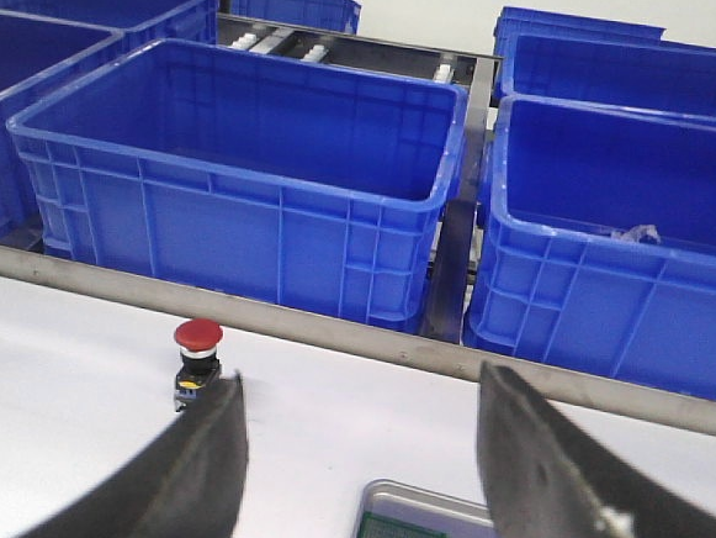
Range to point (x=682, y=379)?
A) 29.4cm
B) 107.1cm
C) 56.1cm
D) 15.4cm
C
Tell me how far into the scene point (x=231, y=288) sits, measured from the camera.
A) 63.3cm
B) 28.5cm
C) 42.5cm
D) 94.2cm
A
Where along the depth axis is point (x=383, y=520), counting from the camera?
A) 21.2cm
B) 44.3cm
B
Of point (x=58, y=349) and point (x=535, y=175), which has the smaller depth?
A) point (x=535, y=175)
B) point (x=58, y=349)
B
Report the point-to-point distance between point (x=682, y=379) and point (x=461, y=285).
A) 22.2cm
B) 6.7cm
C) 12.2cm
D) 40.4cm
A
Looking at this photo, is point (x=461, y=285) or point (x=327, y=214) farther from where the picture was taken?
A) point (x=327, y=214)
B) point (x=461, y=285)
B
